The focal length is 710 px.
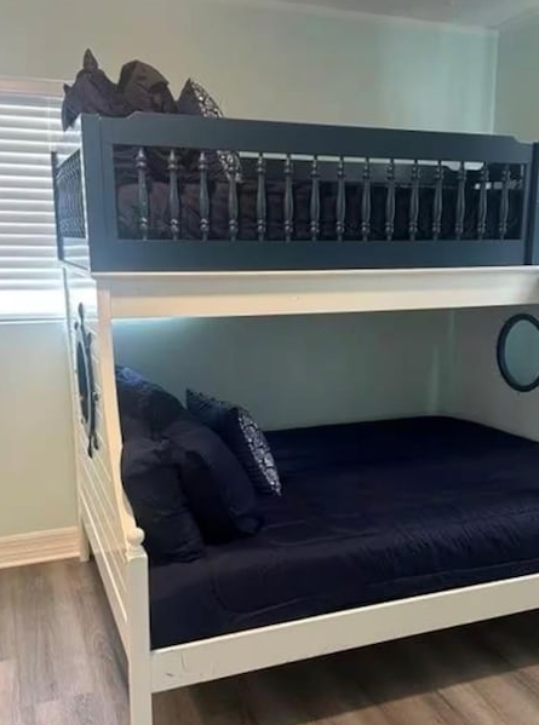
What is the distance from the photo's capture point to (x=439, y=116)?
11.7ft

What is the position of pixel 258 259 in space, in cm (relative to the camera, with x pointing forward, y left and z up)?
(208, 3, 29)

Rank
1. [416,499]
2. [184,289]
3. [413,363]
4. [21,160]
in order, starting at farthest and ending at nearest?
[413,363], [21,160], [416,499], [184,289]

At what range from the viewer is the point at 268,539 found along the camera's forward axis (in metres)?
2.04

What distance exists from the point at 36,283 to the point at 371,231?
1565 millimetres

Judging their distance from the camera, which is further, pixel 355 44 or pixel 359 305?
pixel 355 44

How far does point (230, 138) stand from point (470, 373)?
2.12 metres

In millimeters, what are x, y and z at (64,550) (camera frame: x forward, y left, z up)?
(3225, 925, -851)

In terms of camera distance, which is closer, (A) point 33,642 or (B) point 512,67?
(A) point 33,642

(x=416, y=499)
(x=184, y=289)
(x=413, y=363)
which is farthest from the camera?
(x=413, y=363)

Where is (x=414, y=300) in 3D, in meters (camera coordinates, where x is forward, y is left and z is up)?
(2.29, -0.47, 0.20)

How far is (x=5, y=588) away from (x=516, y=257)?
7.80 feet

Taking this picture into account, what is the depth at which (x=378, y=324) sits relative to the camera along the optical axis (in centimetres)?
361

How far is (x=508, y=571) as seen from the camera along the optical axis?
223 cm

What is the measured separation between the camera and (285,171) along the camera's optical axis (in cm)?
211

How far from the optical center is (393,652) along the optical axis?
2455 mm

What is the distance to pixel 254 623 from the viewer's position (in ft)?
6.30

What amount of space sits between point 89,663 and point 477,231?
1954 mm

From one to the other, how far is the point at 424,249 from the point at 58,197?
1443mm

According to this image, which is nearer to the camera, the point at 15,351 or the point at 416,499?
the point at 416,499

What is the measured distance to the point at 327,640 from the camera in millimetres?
2008

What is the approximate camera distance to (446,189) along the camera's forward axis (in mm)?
2404

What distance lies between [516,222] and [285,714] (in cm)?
177
